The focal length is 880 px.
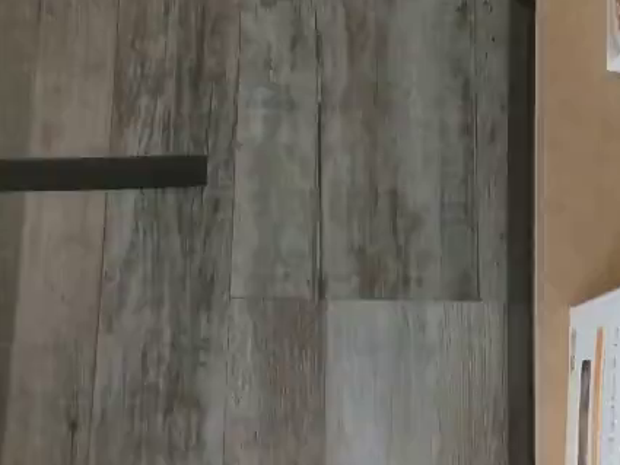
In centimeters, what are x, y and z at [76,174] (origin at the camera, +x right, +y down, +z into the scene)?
(-12.9, -3.2, 49.2)

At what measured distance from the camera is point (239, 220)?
482 millimetres

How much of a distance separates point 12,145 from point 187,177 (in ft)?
0.330

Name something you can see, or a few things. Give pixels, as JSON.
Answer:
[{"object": "pale board", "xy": [619, 162]}]

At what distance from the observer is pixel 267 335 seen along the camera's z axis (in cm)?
47.0

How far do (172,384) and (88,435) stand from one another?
52mm

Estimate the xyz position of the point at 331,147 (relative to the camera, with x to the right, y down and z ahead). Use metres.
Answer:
(0.012, -0.047, 0.486)

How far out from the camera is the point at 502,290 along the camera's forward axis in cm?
46.7

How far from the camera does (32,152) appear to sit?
495 millimetres

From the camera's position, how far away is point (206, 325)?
0.473 meters

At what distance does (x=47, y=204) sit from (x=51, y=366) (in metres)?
0.089

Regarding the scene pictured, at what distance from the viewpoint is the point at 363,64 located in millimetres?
494

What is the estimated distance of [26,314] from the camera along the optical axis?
481mm

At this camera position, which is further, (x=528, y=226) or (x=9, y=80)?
(x=9, y=80)

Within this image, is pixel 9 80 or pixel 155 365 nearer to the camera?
pixel 155 365

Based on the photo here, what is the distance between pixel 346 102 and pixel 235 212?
0.087 m

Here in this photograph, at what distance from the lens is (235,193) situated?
48.4 centimetres
